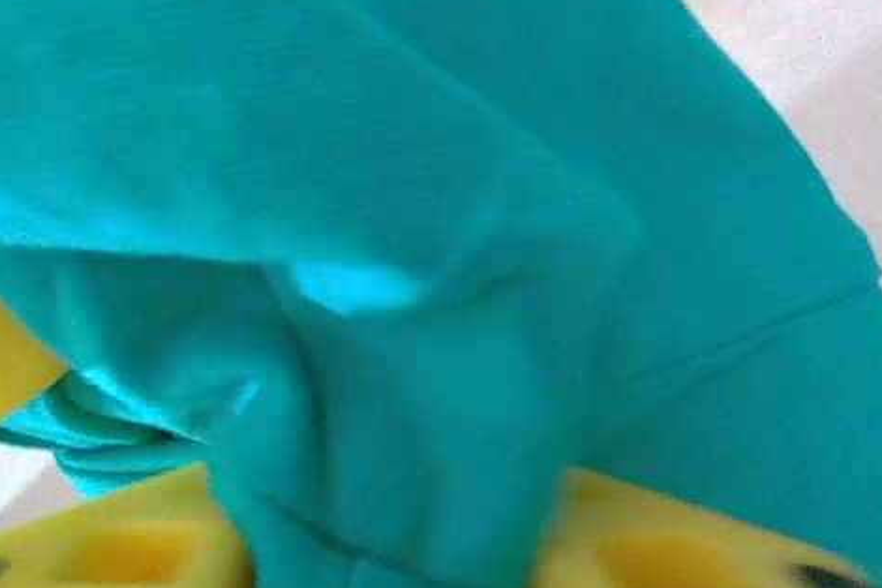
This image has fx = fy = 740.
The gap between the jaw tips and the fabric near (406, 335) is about 3.7 centimeters.
